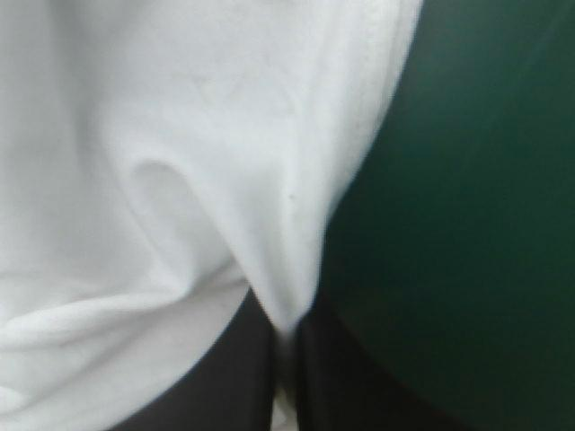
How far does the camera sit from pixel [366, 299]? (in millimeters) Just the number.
119
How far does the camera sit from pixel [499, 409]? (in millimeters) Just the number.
130
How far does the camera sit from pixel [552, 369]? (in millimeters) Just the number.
124
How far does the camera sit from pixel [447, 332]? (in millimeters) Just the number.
122
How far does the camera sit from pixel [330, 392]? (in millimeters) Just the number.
68
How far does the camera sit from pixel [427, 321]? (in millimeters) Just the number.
121
